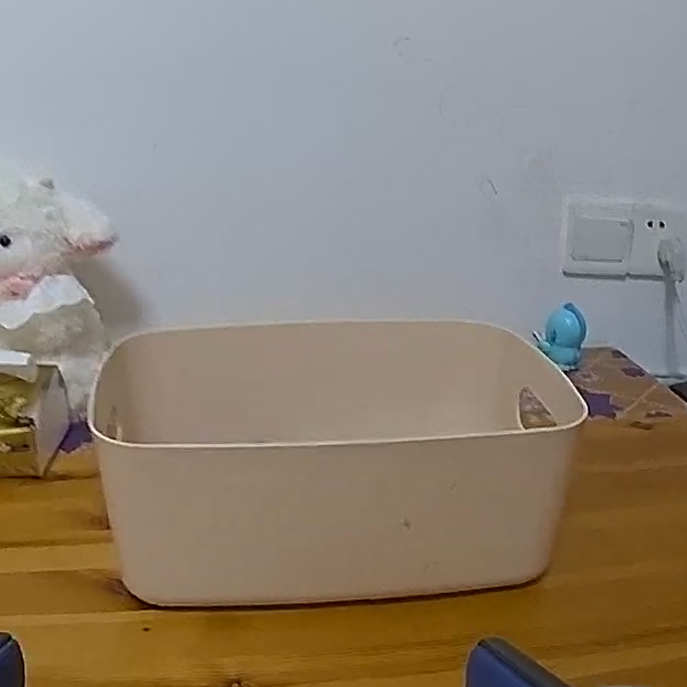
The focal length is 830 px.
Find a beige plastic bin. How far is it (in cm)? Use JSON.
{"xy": [274, 460], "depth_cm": 42.5}
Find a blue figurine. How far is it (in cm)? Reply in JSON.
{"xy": [568, 329], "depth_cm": 80.5}
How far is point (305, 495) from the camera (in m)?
0.44
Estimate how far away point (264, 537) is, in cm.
45.3
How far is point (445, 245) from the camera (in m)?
0.84
